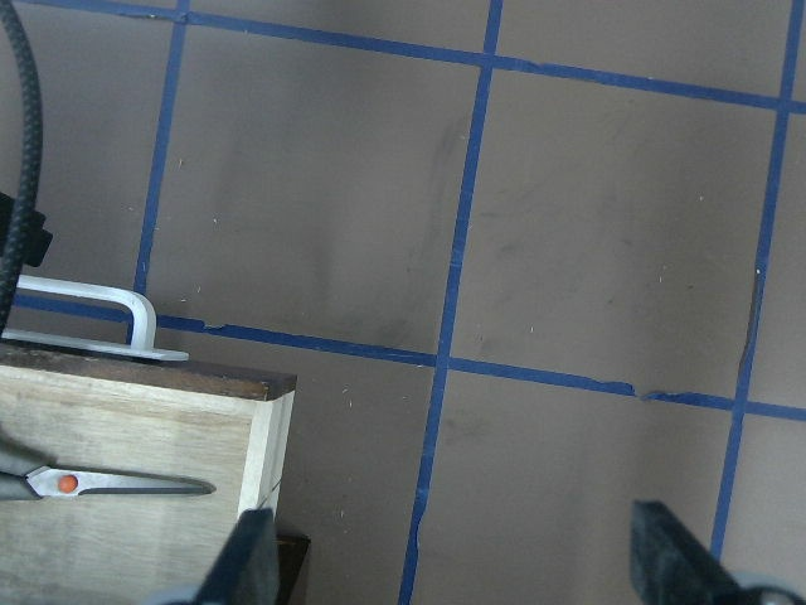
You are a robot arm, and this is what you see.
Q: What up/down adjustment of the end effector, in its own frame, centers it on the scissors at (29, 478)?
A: Shift 5.9 centimetres down.
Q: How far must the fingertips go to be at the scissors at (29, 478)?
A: Around 28.6 centimetres to the scissors at (29, 478).
